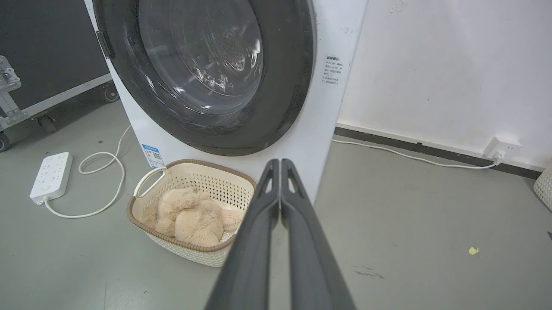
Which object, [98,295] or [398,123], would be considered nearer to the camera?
[98,295]

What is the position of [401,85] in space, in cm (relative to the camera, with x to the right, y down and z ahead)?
(50.3, -27.0, 84.0)

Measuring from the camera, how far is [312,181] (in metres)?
0.55

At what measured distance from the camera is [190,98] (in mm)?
548

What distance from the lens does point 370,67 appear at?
33.12 inches

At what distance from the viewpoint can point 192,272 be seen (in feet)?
1.78

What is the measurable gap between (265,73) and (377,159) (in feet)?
2.43

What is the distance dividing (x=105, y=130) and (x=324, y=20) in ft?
3.79

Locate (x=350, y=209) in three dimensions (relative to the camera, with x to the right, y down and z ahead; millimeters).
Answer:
(257, 195, 725)

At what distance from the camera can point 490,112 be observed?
78.6 centimetres

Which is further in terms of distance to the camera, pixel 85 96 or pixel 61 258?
pixel 85 96

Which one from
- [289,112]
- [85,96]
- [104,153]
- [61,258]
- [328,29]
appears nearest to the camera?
[328,29]

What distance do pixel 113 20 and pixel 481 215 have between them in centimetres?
121.2

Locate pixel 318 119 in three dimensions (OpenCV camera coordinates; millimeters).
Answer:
(89, -69, 436)

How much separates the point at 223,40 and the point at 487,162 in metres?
1.15

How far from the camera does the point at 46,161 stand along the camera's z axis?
0.81 meters

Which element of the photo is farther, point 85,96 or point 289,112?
point 85,96

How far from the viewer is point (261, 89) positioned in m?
0.41

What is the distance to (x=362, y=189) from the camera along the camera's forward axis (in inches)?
31.36

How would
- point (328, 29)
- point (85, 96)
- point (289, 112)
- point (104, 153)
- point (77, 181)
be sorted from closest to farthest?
point (328, 29) < point (289, 112) < point (77, 181) < point (104, 153) < point (85, 96)

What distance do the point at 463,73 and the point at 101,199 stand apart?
1353mm

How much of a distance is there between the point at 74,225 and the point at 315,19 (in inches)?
33.86

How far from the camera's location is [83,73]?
3.431 feet
